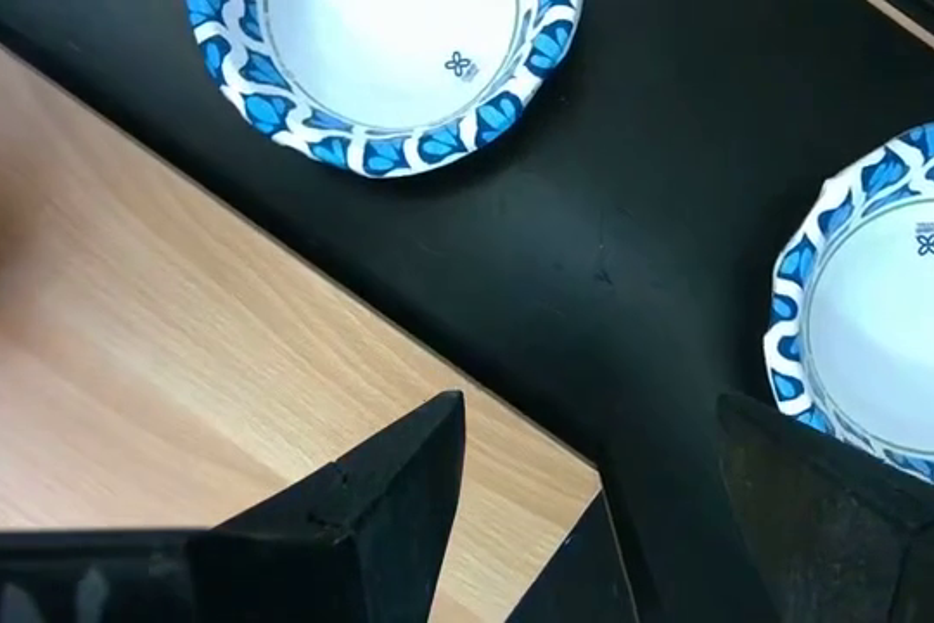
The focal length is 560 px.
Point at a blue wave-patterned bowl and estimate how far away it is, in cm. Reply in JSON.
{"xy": [381, 85], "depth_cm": 28.8}
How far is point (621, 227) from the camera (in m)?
0.292
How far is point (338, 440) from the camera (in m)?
0.255
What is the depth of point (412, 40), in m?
0.288
